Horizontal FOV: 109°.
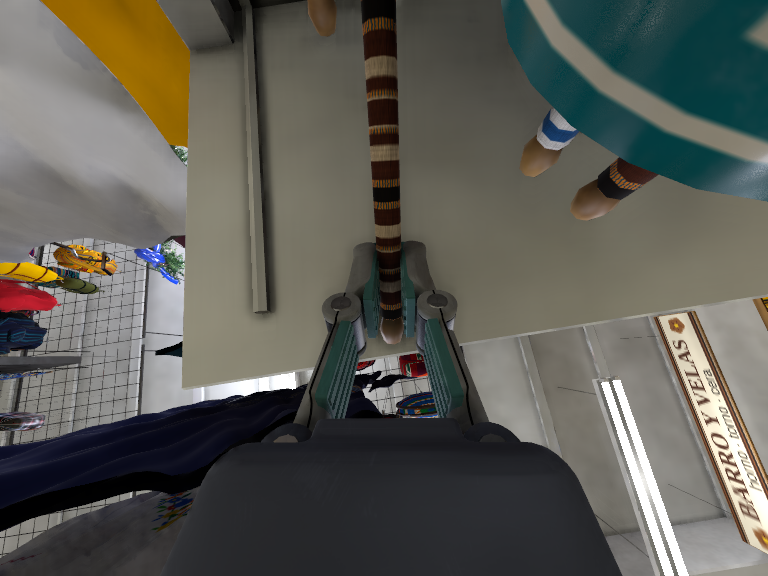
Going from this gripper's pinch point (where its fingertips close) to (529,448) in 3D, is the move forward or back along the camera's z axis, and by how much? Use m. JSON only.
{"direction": "back", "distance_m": 0.085}

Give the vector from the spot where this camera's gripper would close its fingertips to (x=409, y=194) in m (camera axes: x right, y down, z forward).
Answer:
(0.015, -0.061, 0.059)

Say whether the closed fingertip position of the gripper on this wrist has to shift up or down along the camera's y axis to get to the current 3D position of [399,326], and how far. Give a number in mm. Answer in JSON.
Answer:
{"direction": "down", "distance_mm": 26}

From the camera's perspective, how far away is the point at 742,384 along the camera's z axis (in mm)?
2272

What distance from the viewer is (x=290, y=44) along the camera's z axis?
0.766 ft

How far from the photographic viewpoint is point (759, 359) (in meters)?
2.142

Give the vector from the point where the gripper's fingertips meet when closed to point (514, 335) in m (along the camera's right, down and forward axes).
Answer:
(0.078, 0.035, 0.033)

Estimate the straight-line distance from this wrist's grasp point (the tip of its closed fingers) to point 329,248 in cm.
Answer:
6.9

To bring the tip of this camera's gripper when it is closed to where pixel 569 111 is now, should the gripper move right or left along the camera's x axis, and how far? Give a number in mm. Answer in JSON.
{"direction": "right", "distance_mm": 26}

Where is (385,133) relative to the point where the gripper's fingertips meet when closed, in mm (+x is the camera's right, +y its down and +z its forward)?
(-3, -54, -32)

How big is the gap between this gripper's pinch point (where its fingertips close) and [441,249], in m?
0.063

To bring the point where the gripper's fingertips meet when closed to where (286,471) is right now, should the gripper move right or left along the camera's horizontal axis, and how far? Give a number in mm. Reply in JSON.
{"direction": "left", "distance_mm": 21}

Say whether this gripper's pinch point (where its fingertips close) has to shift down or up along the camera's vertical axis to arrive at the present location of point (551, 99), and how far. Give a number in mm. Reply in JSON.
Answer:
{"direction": "up", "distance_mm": 25}

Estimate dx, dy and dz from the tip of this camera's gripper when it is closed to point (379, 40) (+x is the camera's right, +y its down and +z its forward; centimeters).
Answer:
(-0.5, -7.9, -4.4)

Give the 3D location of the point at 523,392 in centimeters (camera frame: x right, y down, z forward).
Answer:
(126.7, 94.9, 248.2)

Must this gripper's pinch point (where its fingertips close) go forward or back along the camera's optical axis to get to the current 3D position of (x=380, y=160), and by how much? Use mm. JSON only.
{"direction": "back", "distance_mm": 27}

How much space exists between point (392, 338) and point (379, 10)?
13.1 centimetres

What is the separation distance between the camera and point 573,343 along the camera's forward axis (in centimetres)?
256.9
